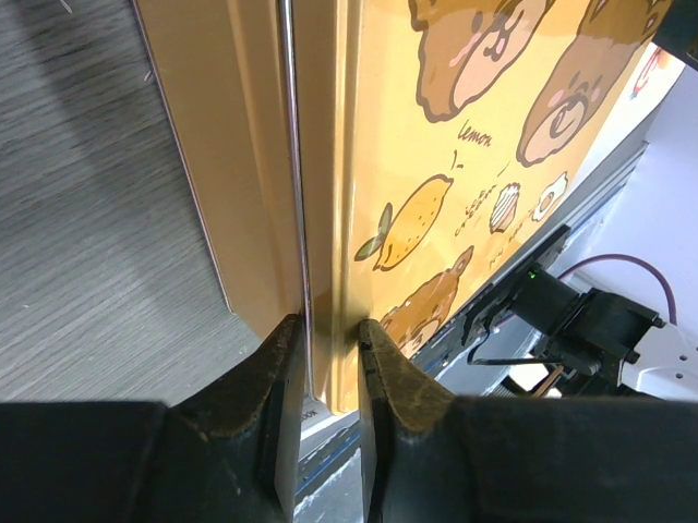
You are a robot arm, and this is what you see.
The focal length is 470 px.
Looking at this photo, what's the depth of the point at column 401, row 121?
9.7 cm.
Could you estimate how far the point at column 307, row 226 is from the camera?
10.7 cm.
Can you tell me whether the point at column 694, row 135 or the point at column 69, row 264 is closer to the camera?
The point at column 69, row 264.
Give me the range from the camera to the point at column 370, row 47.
7.8 cm.
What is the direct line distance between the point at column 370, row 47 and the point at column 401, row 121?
2.1 cm.
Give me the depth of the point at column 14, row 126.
10.9 cm.
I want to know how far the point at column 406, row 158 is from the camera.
10.7 cm.
